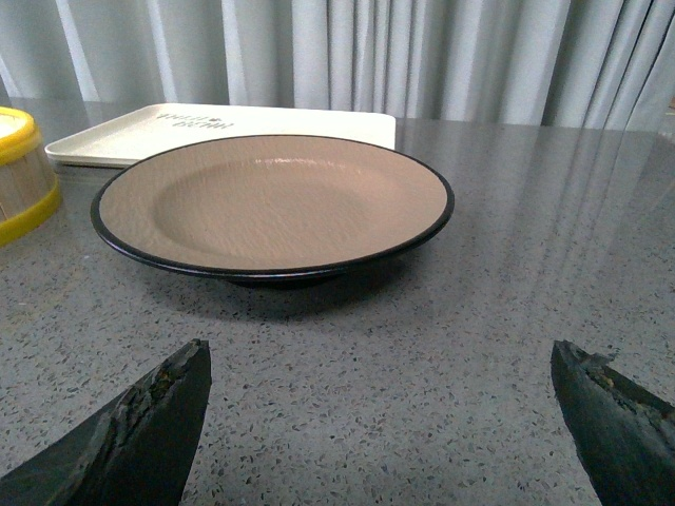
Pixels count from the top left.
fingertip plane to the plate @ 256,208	20.8 cm.
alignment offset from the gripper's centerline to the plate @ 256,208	6.8 cm to the left, 5.2 cm down.
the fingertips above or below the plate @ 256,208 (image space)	Below.
